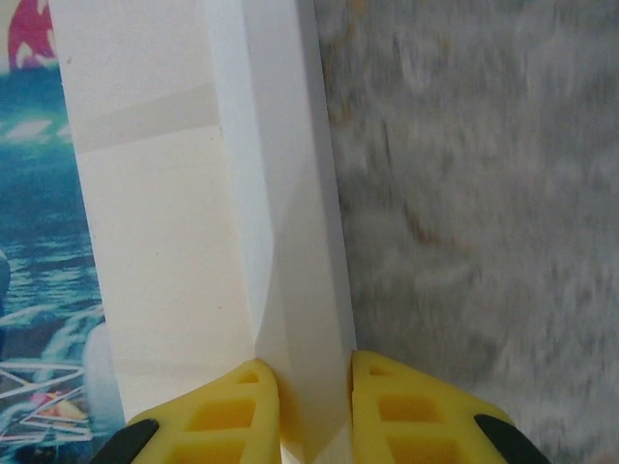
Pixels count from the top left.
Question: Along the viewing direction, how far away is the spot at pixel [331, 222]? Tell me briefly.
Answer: About 8.8 cm from the camera.

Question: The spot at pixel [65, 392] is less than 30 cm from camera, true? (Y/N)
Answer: Y

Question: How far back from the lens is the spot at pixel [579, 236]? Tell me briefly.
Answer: Approximately 8.8 cm.

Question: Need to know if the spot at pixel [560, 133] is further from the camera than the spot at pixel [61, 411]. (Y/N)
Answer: N

